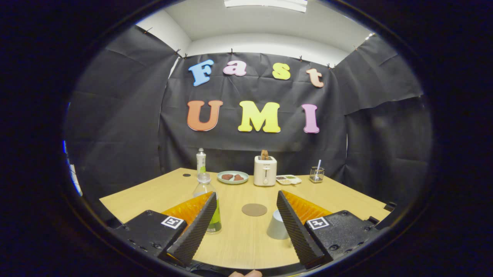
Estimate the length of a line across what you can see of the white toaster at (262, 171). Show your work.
True span ~ 12.4 cm
Endpoints: (254, 171), (276, 171)
Span in the image = 276 - 254 = 22 px
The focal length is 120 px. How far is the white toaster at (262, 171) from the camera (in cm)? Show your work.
Depth = focal length * true span / span in the image = 120 * 12.4 / 22 = 67.6 cm
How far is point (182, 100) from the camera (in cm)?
96.0
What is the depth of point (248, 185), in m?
0.669
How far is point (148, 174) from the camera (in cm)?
72.5
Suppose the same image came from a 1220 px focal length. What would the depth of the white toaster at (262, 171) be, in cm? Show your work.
Depth = focal length * true span / span in the image = 1220 * 12.4 / 22 = 687.6 cm
